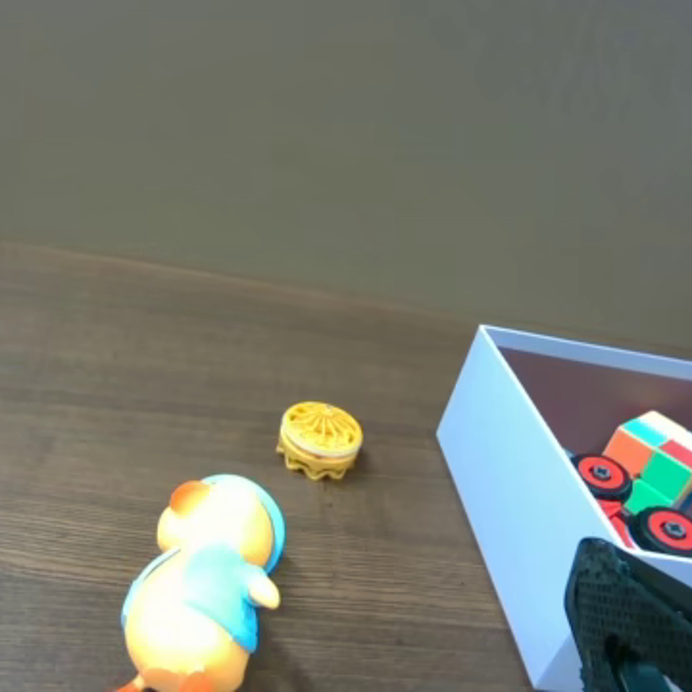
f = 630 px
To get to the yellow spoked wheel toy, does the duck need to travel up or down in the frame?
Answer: up
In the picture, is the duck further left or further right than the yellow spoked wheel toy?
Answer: left
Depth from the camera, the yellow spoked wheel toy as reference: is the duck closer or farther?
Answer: closer
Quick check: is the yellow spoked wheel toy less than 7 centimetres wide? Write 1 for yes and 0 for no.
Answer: 1
